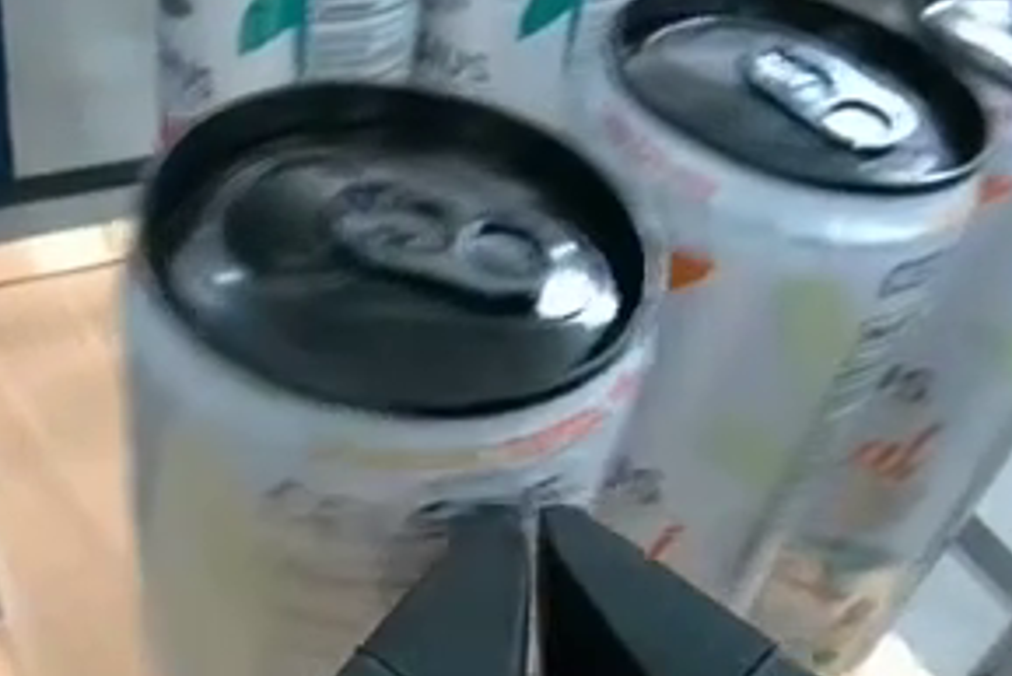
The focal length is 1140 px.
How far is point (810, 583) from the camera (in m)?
0.238
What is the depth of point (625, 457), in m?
0.171
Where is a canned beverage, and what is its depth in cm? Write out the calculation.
Location: (390, 295)
Edges: (135, 440), (624, 414)
Apparent size = sqrt((624 - 135)**2 + (440 - 414)**2) = 490 px
True size ~ 5.1 cm
Distance = focal length * true size / apparent size = 1140 * 5.1 / 490 = 11.9 cm
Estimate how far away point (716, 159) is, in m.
0.140
